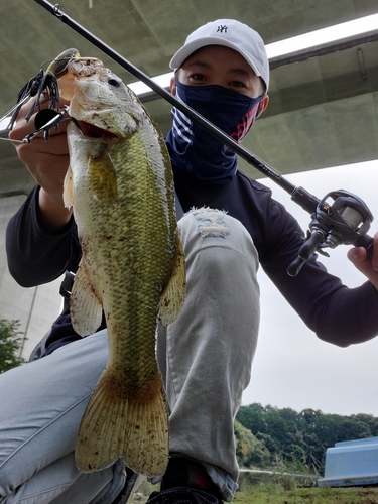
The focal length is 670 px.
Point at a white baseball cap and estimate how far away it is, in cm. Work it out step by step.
Position in the image: (228, 39)
Edges: (186, 38), (265, 50)
Apparent span = sqrt((265 - 186)**2 + (50 - 38)**2) = 80 px
Real span ~ 18.6 cm
Depth = focal length * real span / apparent span = 670 * 18.6 / 80 = 155.8 cm
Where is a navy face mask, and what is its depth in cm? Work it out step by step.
Position in the image: (202, 141)
Edges: (194, 175), (224, 88)
Apparent span = sqrt((224 - 194)**2 + (175 - 88)**2) = 92 px
Real span ~ 21.5 cm
Depth = focal length * real span / apparent span = 670 * 21.5 / 92 = 156.6 cm
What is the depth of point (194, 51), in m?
1.553
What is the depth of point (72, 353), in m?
1.086
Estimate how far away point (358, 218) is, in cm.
130.1
